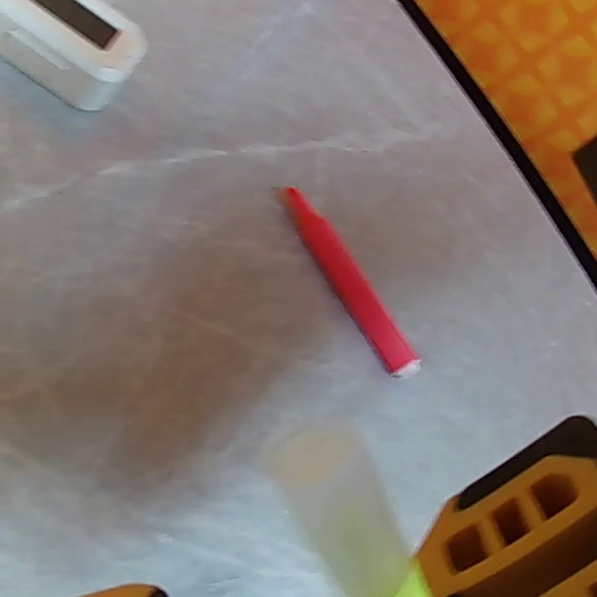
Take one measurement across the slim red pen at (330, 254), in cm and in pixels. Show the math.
Actual size ~ 12.1 cm
Endpoints: (287, 188), (407, 372)
Size in the image = sqrt((407 - 287)**2 + (372 - 188)**2) = 220 px
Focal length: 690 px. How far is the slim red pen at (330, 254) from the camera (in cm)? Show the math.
Distance = focal length * actual size / size in the image = 690 * 12.1 / 220 = 38.0 cm
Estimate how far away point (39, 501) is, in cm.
20.2
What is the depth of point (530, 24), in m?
0.71
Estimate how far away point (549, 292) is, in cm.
58.2
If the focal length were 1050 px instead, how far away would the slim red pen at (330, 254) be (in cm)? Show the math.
Distance = focal length * actual size / size in the image = 1050 * 12.1 / 220 = 57.8 cm
